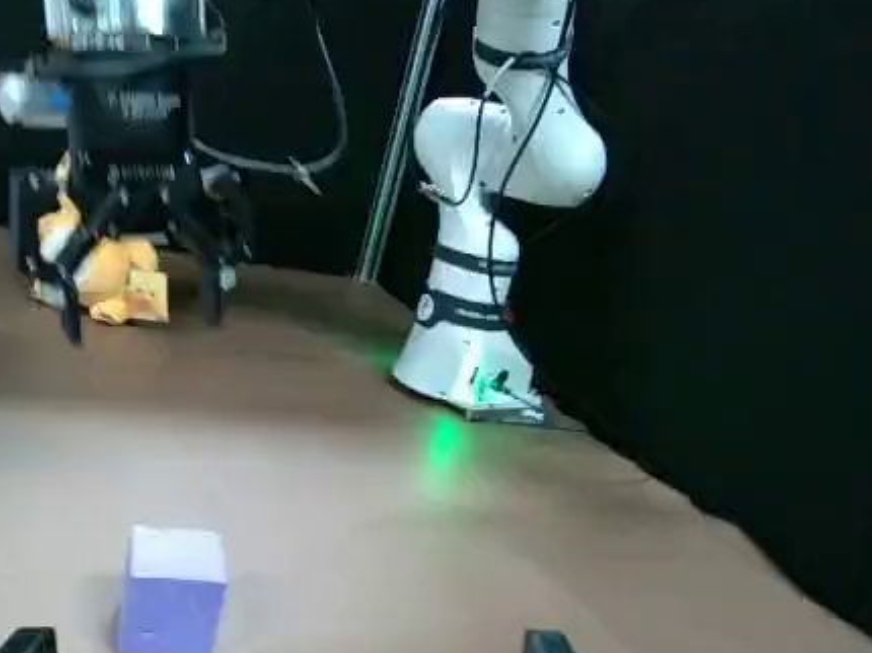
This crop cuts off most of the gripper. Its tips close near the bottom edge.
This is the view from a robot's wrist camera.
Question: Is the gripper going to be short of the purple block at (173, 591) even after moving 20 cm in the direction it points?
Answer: yes

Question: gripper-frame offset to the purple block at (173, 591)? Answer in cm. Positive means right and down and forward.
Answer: (-9.6, 11.5, 31.0)

